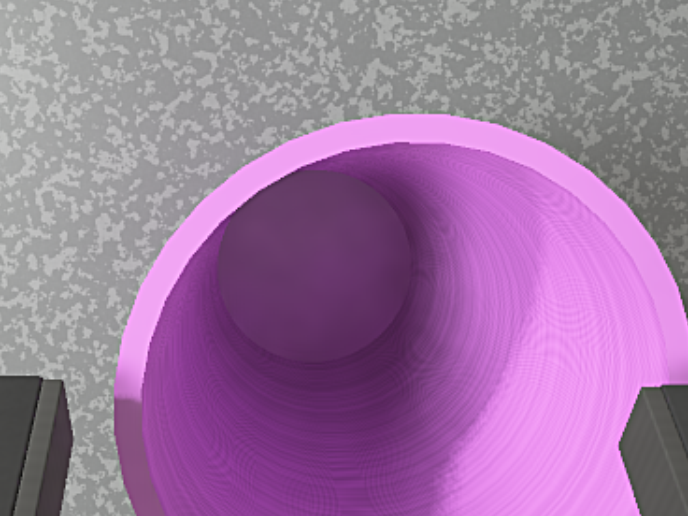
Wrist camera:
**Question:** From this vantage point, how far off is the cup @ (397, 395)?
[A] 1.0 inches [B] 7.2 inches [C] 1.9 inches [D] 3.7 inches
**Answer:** B

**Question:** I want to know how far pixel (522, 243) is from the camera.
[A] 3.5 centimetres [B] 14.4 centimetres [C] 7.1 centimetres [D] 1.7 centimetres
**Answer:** B

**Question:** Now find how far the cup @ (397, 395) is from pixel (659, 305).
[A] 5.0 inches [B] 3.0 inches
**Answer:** B

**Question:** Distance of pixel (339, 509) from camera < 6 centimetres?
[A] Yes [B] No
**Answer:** B

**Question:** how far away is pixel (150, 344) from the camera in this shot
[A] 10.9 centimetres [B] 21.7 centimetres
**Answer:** A

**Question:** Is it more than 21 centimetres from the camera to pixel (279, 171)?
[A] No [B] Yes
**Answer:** A

